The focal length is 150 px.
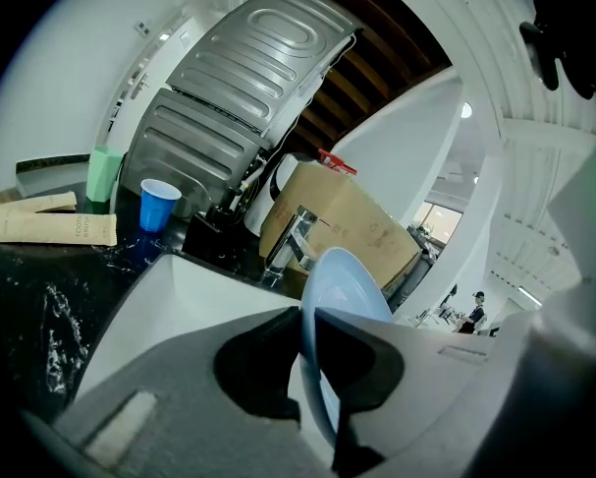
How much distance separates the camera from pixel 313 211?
1.346 ft

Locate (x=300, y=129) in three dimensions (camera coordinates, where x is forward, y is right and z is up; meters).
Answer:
(1.743, 0.035, 1.497)

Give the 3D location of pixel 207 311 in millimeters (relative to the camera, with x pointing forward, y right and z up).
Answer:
(272, -193, -155)

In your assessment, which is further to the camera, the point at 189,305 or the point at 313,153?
the point at 313,153

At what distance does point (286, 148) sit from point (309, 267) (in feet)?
7.379

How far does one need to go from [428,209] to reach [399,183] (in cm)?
546.8

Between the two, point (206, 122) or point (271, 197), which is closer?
point (206, 122)

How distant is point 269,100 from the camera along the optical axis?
41.3 centimetres

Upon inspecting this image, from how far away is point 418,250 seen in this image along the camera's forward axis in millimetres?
544

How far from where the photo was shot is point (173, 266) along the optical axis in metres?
0.229

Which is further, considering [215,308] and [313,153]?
[313,153]

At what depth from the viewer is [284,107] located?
45.0 centimetres

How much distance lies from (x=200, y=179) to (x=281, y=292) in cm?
50.6

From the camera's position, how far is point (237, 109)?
403 mm

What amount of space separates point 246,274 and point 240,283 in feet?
0.077

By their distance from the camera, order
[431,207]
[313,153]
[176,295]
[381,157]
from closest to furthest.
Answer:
[176,295] < [381,157] < [313,153] < [431,207]

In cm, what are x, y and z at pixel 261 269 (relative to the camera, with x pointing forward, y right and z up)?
(33.7, -8.5, -7.2)

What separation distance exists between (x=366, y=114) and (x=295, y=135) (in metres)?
1.003

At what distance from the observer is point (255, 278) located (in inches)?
11.71

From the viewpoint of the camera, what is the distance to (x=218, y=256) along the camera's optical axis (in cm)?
28.0

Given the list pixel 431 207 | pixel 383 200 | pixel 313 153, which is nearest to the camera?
pixel 383 200

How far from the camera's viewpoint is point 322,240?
412 millimetres

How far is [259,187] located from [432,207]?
19.828 ft
